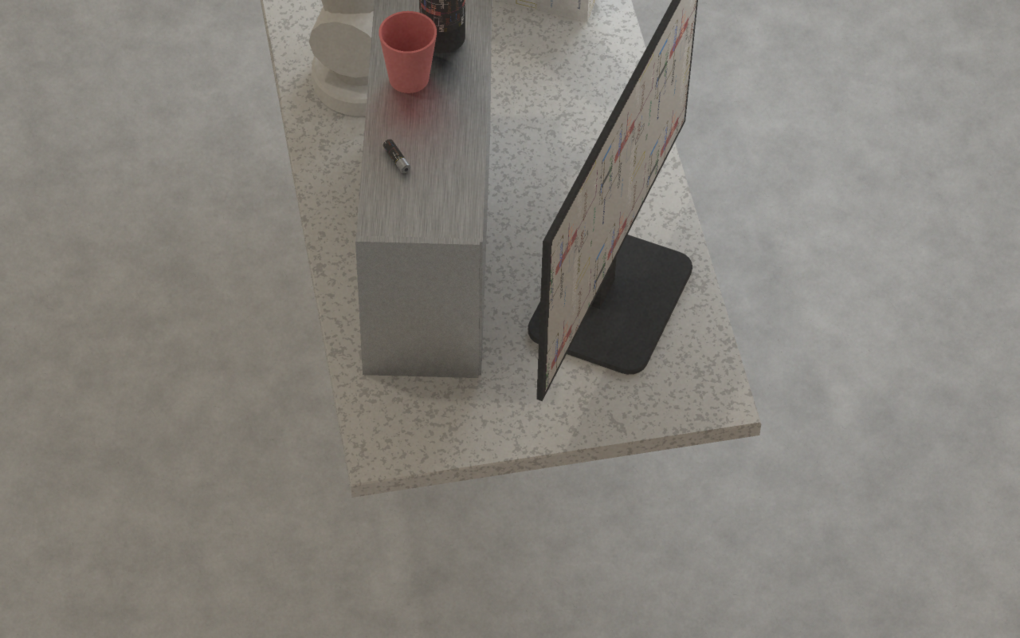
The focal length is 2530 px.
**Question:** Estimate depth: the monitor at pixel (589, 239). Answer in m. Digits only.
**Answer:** 3.17

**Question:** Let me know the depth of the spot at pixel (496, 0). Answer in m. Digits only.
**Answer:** 3.78

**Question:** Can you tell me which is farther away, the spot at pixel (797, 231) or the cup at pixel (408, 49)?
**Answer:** spot at pixel (797, 231)

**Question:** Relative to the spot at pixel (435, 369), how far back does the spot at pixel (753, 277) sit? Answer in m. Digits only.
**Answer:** 0.92

